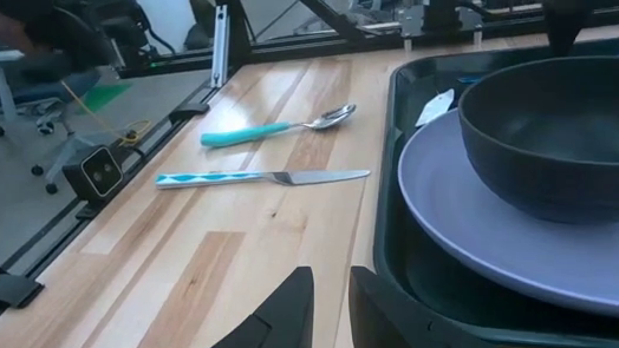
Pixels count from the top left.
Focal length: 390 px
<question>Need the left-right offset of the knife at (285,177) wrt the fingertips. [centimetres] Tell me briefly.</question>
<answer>1.9 centimeters left to line up with the knife at (285,177).</answer>
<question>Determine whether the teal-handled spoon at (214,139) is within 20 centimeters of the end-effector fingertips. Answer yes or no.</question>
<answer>No.</answer>
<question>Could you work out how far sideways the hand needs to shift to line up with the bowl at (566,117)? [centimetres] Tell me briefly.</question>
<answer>For the bowl at (566,117): 20.2 centimeters right.</answer>
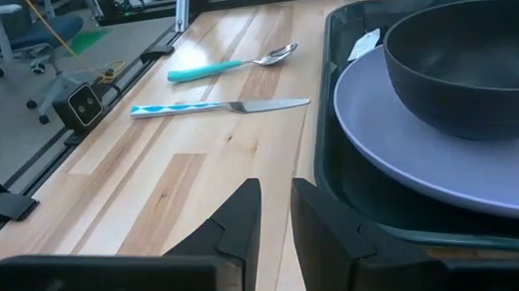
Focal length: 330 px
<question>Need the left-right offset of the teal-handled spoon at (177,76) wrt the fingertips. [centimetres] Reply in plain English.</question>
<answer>11.0 centimeters left to line up with the teal-handled spoon at (177,76).</answer>
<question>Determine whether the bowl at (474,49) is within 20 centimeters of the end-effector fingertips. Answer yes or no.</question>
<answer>No.</answer>
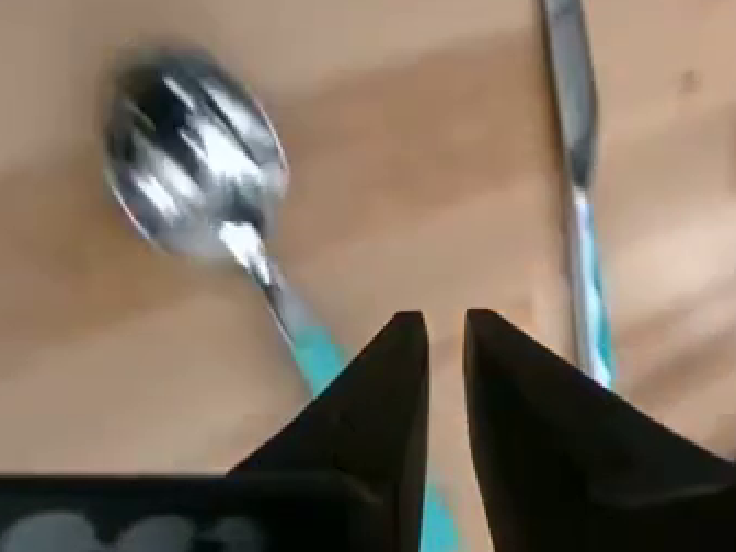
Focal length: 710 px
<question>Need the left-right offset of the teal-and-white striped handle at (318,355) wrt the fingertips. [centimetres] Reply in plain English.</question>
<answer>3.1 centimeters left to line up with the teal-and-white striped handle at (318,355).</answer>
